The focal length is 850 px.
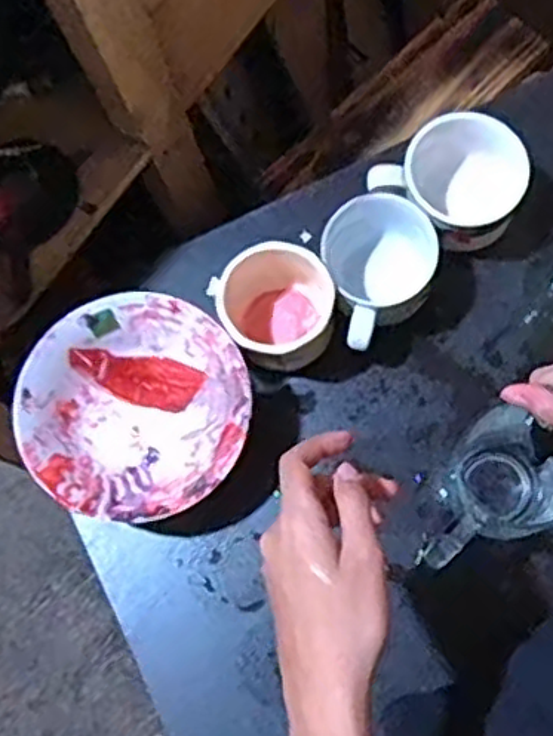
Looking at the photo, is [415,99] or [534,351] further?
[415,99]

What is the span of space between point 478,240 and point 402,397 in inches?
5.04

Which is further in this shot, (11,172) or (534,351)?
(11,172)

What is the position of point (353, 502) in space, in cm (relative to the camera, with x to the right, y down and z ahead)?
(3.7, 6.4, 39.9)

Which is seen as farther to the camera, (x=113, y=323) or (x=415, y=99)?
(x=415, y=99)

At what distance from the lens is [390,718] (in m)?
0.534

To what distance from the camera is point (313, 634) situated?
1.213 feet

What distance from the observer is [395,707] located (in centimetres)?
54.0

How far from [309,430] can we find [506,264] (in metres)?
0.198

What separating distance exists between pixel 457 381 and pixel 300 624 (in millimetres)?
300

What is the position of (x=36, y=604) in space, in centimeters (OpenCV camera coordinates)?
(-36.8, 36.8, 135.5)

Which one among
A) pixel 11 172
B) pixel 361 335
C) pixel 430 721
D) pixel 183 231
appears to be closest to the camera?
pixel 430 721

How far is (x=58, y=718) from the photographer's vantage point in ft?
4.283

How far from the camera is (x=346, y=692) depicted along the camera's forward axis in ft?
1.179

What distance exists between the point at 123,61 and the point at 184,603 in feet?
1.275

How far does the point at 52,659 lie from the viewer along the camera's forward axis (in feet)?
4.368

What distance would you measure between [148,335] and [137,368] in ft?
0.082

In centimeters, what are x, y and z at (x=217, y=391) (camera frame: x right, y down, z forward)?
(-3.8, 1.6, 56.4)

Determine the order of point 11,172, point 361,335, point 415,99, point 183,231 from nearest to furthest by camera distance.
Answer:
point 361,335 → point 11,172 → point 415,99 → point 183,231

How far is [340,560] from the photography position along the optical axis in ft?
1.252

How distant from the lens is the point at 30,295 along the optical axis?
0.710 meters

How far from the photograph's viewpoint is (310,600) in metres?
0.377

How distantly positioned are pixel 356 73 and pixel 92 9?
1.572 feet
